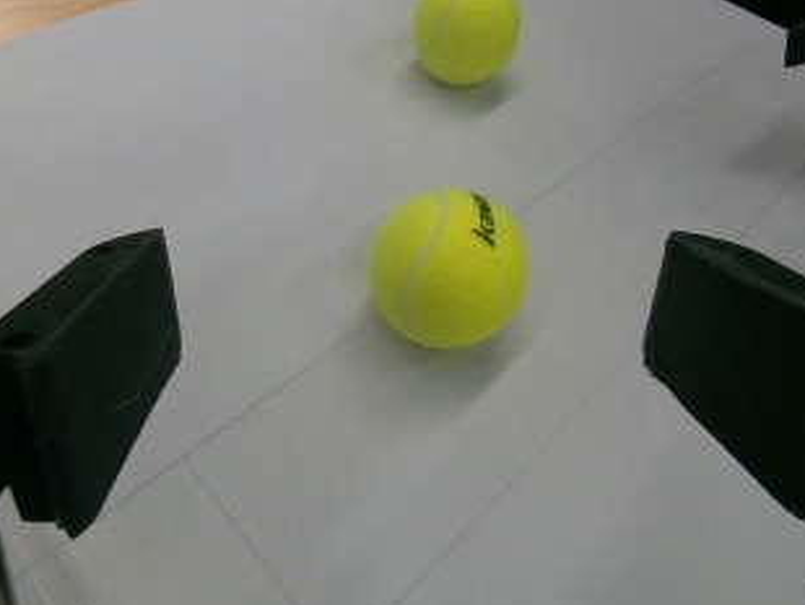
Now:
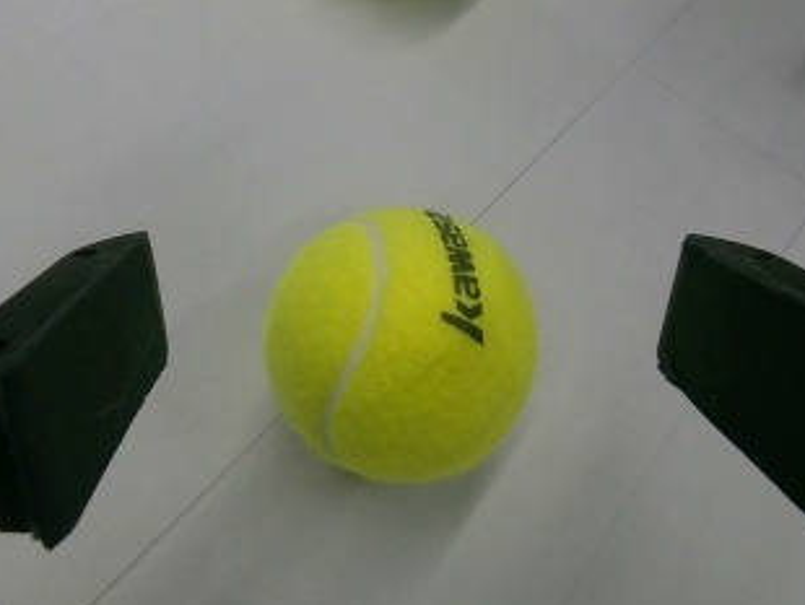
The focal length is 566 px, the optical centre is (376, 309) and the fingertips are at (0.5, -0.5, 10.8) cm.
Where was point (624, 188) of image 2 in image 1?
[601, 220]
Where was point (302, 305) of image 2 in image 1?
[397, 226]
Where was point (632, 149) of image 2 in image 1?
[608, 197]
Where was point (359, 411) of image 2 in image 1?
[425, 276]
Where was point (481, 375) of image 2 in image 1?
[493, 263]
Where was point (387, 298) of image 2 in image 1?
[445, 220]
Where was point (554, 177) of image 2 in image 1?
[552, 209]
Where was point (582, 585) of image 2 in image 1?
[556, 440]
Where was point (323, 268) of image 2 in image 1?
[409, 209]
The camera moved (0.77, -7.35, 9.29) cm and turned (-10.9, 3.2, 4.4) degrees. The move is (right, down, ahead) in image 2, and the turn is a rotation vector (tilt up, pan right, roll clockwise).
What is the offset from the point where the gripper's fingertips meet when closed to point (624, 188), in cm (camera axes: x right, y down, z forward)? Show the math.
Same point in image 1: (601, 220)
Lens distortion: small
Without the rotation = (601, 220) rotated by (10.9, -3.2, -4.4) degrees = (564, 91)
Shift in y = 91 - 188 = -97 px
Pixels from centre = 91 - 309 = -218 px
Depth = (focal length × move down - pixels from centre × move ahead) / shift = (566 × (-7.35) - (-218) × 9.29) / (-97) = (-4160.1 - (-2025.22)) / (-97) = -2134.88 / (-97) = 22.0 cm
Right of the camera = (x - centre x) × depth / focal length = (624 - 376) × 22.0 / 566 = 9.6 cm
Down from the camera = (y - centre y) × depth / focal length = (188 - 309) × 22.0 / 566 = -4.7 cm
From the fingertips = (right, down, depth) - fingertips = (9.6, -4.7, 22.0) - (0.5, -0.5, 10.8) = (9.1, -4.2, 11.2) cm
Would closing now pinch that exact spot? no
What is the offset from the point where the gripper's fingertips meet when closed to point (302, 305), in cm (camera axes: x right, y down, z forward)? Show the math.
Same point in image 1: (397, 226)
Lens distortion: small
Without the rotation = (397, 226) rotated by (10.9, -3.2, -4.4) degrees = (355, 111)
Shift in y = 111 - 305 = -194 px
Pixels from centre = 111 - 309 = -198 px
Depth = (focal length × move down - pixels from centre × move ahead) / shift = (566 × (-7.35) - (-198) × 9.29) / (-194) = (-4160.1 - (-1839.42)) / (-194) = -2320.68 / (-194) = 12.0 cm
Right of the camera = (x - centre x) × depth / focal length = (302 - 376) × 12.0 / 566 = -1.6 cm
Down from the camera = (y - centre y) × depth / focal length = (305 - 309) × 12.0 / 566 = -0.1 cm
From the fingertips = (right, down, depth) - fingertips = (-1.6, -0.1, 12.0) - (0.5, -0.5, 10.8) = (-2.1, 0.4, 1.2) cm
Would closing now pinch that exact spot? maybe
